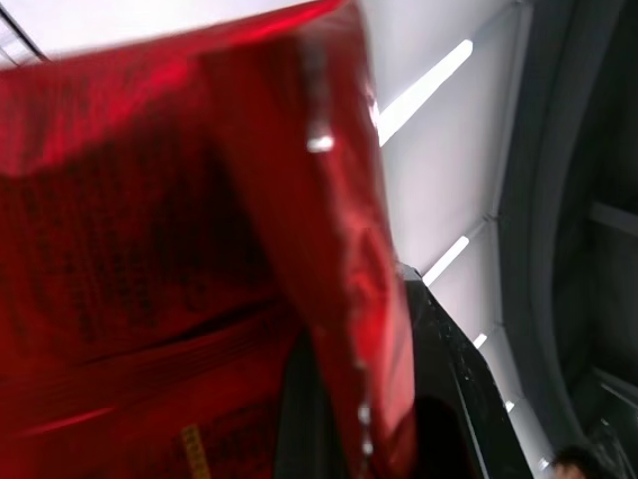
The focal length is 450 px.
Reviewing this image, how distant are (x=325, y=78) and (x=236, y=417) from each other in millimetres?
70

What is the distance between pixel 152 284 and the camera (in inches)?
3.53

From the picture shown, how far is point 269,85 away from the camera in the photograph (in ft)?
0.252

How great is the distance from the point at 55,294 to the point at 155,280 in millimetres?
20

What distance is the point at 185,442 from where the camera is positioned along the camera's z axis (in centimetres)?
9.2

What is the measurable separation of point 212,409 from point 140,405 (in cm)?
1.5

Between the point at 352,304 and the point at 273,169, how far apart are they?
27mm

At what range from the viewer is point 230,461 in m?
0.093

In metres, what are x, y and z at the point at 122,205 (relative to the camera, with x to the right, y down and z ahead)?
(-0.036, -0.006, 0.082)

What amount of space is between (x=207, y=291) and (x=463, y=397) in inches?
2.10

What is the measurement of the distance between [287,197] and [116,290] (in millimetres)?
41

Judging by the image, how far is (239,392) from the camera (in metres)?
0.094

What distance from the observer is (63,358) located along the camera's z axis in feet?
0.301

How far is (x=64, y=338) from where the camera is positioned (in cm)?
9.3

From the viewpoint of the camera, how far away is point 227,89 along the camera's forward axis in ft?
0.257

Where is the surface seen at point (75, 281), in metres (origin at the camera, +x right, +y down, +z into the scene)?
(-0.047, 0.008, 0.087)

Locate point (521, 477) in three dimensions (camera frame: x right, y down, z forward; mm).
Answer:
(30, 35, 63)

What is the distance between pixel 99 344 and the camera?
92 millimetres
